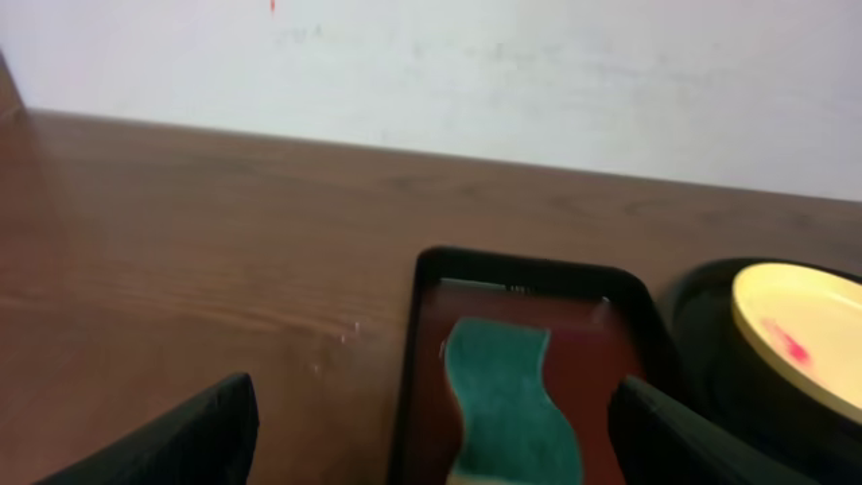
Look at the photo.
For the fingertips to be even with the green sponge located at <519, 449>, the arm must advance 93 millimeters.
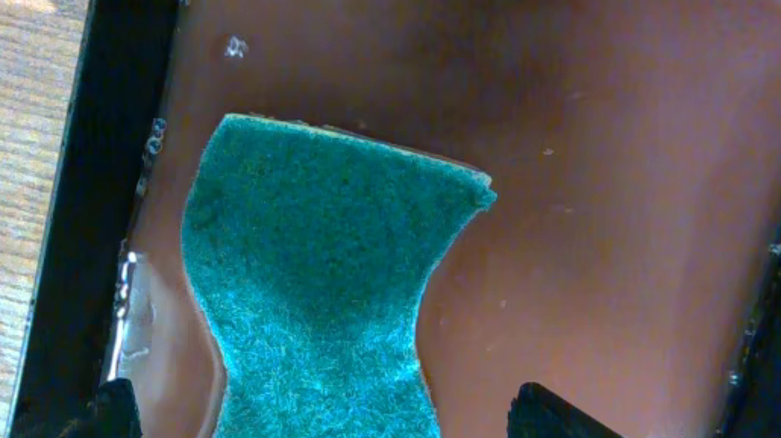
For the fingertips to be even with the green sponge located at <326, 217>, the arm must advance 37 millimeters.
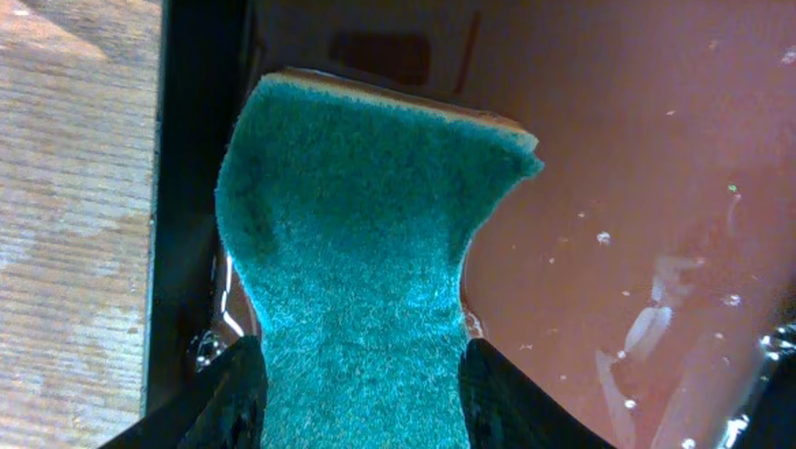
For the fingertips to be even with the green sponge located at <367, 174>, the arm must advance 24 millimeters.
